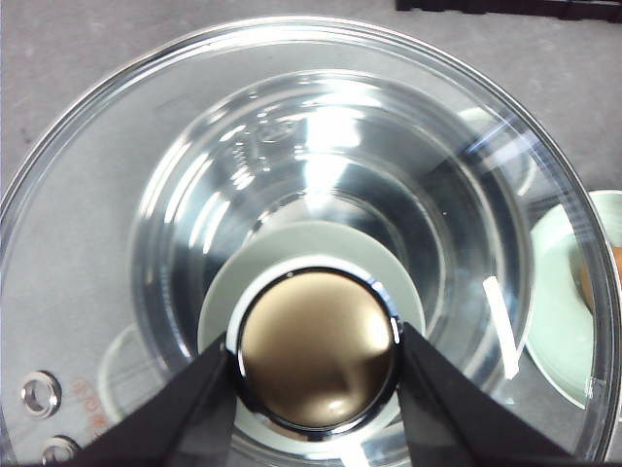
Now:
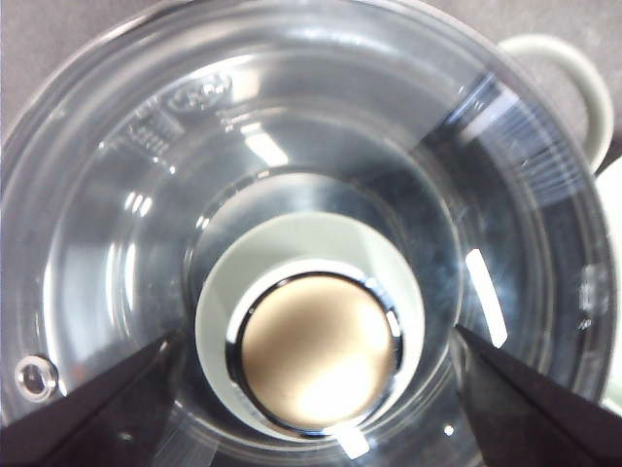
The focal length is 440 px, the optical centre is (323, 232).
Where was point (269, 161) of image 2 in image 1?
[312, 185]
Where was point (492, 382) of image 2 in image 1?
on the gripper
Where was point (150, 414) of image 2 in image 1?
on the gripper
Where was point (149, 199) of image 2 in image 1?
[229, 202]
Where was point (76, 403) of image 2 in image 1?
on the gripper
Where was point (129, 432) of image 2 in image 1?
on the gripper
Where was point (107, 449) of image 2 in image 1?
on the gripper
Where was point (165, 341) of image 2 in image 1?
on the gripper
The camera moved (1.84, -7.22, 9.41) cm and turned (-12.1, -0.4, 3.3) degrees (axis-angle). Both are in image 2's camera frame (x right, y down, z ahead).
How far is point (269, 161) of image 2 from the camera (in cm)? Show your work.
Same point in image 1: (312, 185)
Lens distortion: small
Without the rotation = (312, 185) rotated by (12.1, 0.4, -3.3) degrees = (309, 88)
Shift in y = 88 - 161 = -73 px
Pixels from centre = 88 - 232 = -144 px
Depth = (focal length · move down - pixels from centre · move ahead) / shift = (440 · (-7.22) - (-144) · 9.41) / (-73) = (-3176.8 - (-1355.04)) / (-73) = -1821.76 / (-73) = 25.0 cm
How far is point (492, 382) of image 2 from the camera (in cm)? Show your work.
Same point in image 1: it moves with the camera, so can't triangulate
Estimated depth ≈ 10.0 cm
